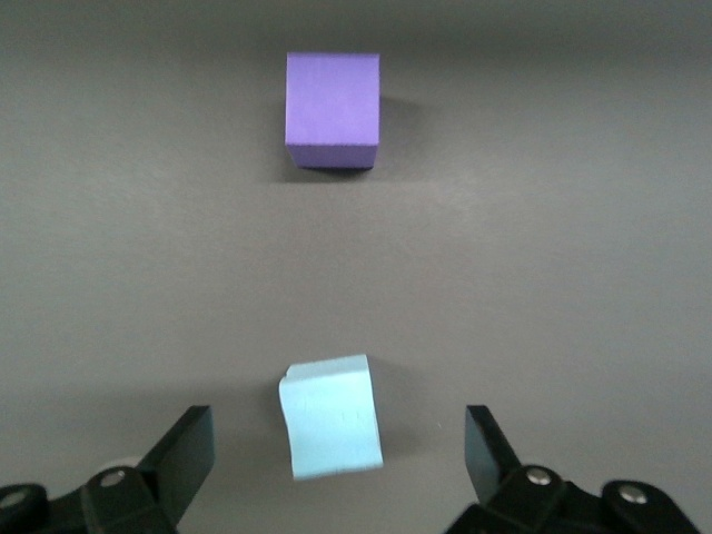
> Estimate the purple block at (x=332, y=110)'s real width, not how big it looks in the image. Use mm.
62 mm
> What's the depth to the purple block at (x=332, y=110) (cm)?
28.3 cm
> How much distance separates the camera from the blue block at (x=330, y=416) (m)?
0.276 m
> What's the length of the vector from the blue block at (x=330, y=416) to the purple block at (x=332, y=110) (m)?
0.199 m
